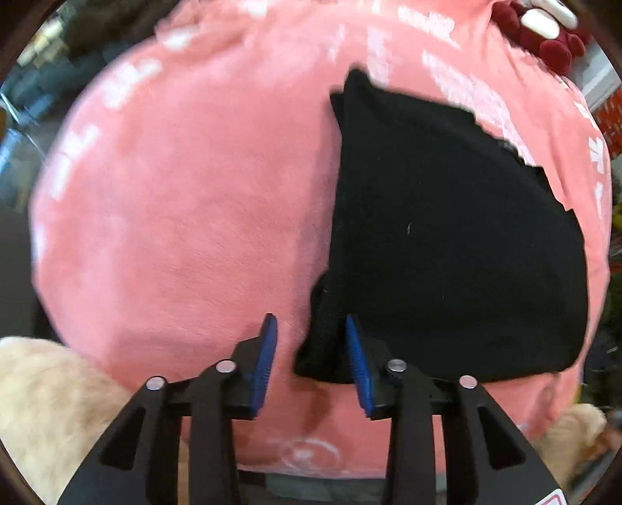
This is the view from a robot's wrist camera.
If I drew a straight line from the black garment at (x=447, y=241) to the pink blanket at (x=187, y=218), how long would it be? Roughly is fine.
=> 19 cm
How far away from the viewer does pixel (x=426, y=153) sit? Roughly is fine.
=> 16 cm
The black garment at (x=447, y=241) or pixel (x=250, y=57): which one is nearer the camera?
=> the black garment at (x=447, y=241)
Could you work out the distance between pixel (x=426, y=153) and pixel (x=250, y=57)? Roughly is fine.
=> 25 cm
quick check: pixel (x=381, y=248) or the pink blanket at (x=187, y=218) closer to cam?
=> pixel (x=381, y=248)
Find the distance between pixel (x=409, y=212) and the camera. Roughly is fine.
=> 15 cm
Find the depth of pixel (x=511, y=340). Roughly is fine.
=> 14 cm
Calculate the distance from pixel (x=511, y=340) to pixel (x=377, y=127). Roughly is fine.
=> 20 cm
